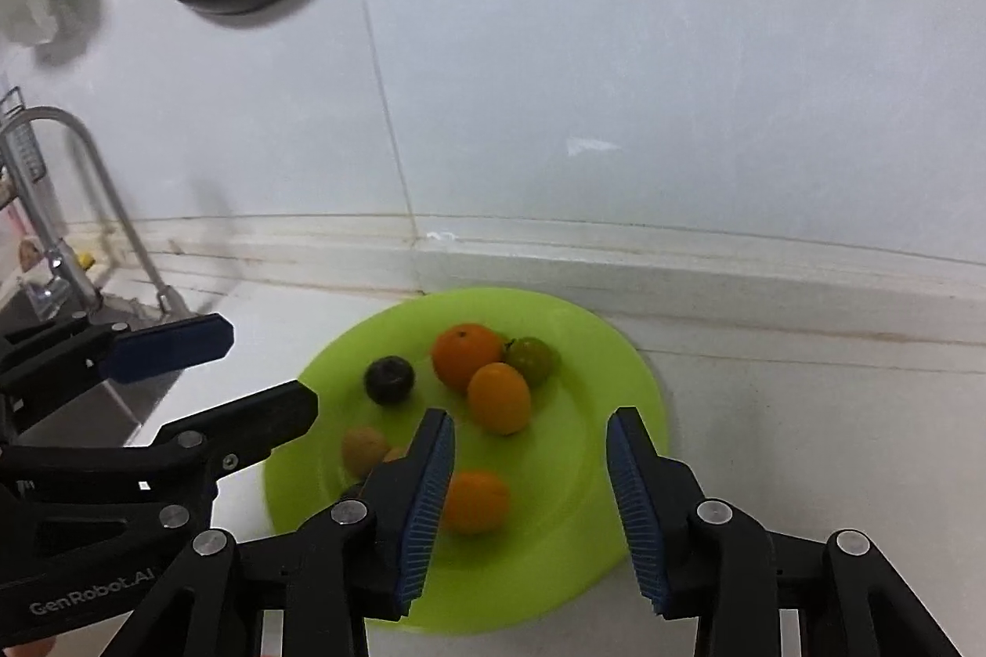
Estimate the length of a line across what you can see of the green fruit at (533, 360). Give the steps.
Actual span ≈ 2.8 cm
Opposite edges: (513, 340), (549, 376)
Span in pixels = √((549 − 513)² + (376 − 340)²) = 51 px
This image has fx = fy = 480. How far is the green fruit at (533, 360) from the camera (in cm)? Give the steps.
Depth = focal length × actual span / span in pixels = 480 × 2.8 / 51 = 26.4 cm
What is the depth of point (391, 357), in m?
0.271
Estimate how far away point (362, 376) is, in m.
0.285
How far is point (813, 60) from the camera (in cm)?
19.9
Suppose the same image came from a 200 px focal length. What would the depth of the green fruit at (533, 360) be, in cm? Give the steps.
Depth = focal length × actual span / span in pixels = 200 × 2.8 / 51 = 11.0 cm
